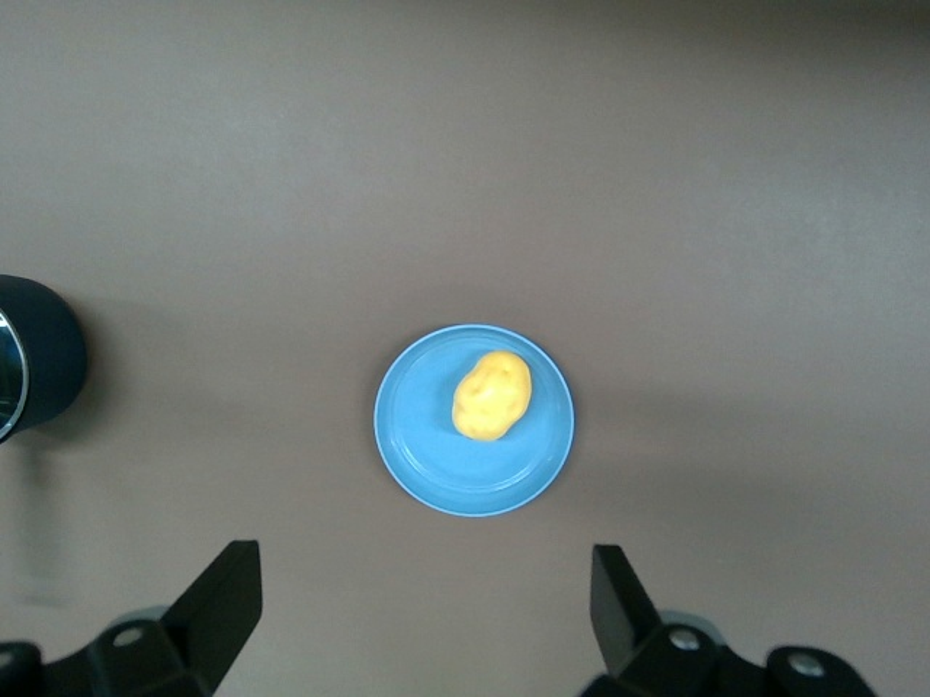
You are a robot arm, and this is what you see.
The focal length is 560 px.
the plate breadth = 19.7 centimeters
the lumpy yellow potato width, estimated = 6.5 centimeters
the lumpy yellow potato span = 9.3 centimeters
